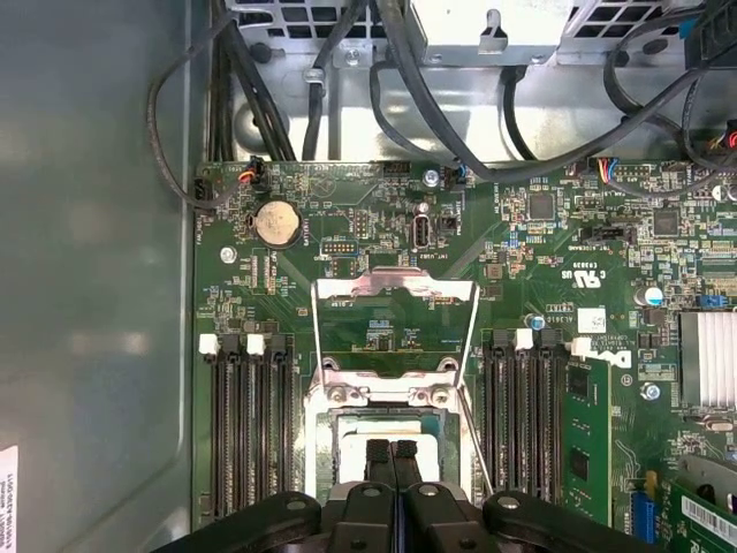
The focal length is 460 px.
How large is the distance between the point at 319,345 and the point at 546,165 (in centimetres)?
13.1

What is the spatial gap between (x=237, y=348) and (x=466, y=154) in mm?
124

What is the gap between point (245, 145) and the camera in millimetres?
231

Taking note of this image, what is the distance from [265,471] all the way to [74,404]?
100mm

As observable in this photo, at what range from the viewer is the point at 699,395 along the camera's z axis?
197 millimetres

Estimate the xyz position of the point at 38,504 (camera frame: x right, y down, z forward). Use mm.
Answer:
(-84, 57, 116)

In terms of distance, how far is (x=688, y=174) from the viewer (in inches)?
8.35

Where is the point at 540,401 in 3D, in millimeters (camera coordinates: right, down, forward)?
(79, 54, 205)

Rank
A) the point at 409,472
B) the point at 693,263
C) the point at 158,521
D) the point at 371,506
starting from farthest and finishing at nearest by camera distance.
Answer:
1. the point at 693,263
2. the point at 158,521
3. the point at 409,472
4. the point at 371,506

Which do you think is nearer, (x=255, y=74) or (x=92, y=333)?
(x=92, y=333)

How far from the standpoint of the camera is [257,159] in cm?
20.1

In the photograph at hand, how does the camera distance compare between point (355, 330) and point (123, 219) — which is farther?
point (355, 330)

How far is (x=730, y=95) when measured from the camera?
21.1cm

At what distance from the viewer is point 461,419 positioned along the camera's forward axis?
0.678 feet

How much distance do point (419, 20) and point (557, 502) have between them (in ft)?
0.660

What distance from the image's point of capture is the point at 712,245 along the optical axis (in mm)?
210

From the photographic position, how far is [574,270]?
21.1cm

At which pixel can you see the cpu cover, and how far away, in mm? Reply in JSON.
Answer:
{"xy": [394, 282], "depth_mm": 207}
